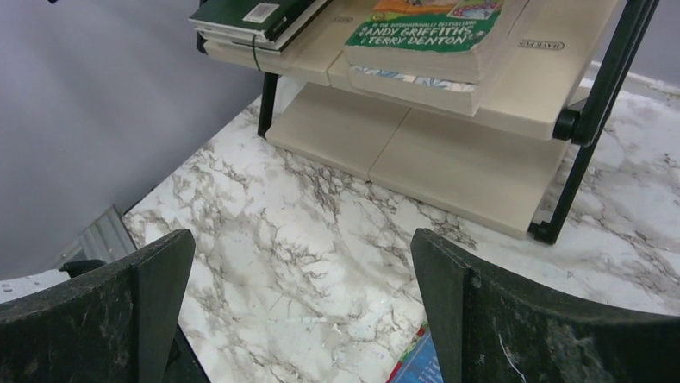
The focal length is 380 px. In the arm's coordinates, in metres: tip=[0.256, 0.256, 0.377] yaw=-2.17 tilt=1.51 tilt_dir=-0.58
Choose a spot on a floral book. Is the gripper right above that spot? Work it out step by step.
Floral book: pixel (422, 372)
Where the gripper would land: (408, 374)
Offset right in the image: about 0.015 m
Offset up in the image: about 0.002 m
Image right, in the arm's axes = (cos(yaw), sin(yaw)) = (cos(-2.17), sin(-2.17)) = (-0.564, -0.826)
Image up, in the arm's axes = (-sin(yaw), cos(yaw)) = (0.826, -0.564)
Move = offset right * image right + offset up * image up = 0.015 * (-0.564, -0.826) + 0.002 * (0.826, -0.564) = (-0.007, -0.014) m
New position = tip + move = (0.256, 0.256) + (-0.007, -0.014) = (0.249, 0.242) m
Length of the move = sqrt((-0.007)^2 + (-0.014)^2) = 0.016 m
Lined up (within 0.02 m)? 0.016 < 0.02, so yes
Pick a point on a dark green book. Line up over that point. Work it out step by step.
Dark green book: pixel (254, 7)
Where the gripper would land: (408, 374)
Offset right in the image: about -0.087 m
Offset up in the image: about 0.346 m
Image right, in the arm's axes = (cos(yaw), sin(yaw)) = (cos(-2.17), sin(-2.17)) = (-0.564, -0.826)
Image up, in the arm's axes = (-sin(yaw), cos(yaw)) = (0.826, -0.564)
Move = offset right * image right + offset up * image up = -0.087 * (-0.564, -0.826) + 0.346 * (0.826, -0.564) = (0.335, -0.123) m
New position = tip + move = (0.256, 0.256) + (0.335, -0.123) = (0.591, 0.133) m
Length of the move = sqrt(0.335^2 + (-0.123)^2) = 0.357 m
Lined up to begin with (within 0.02 m)? 0.357 >= 0.02, so no
